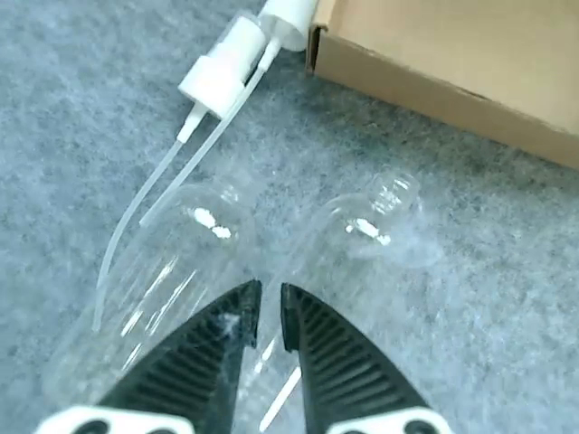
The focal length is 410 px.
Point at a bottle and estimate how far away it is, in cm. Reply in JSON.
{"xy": [190, 257], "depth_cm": 18.0}
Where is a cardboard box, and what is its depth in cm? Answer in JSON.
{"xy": [489, 67], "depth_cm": 18.0}
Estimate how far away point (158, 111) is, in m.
0.18
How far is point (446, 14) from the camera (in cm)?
17.9
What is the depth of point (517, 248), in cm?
18.2
